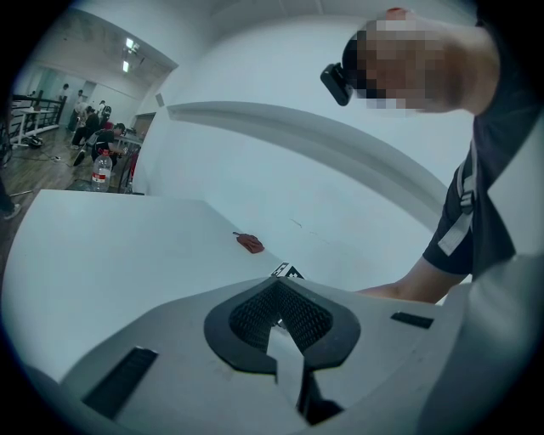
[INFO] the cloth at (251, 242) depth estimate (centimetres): 65
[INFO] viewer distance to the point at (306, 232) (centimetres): 62
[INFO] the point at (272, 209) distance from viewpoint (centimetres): 69
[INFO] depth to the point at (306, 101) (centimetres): 46
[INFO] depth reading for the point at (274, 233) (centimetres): 68
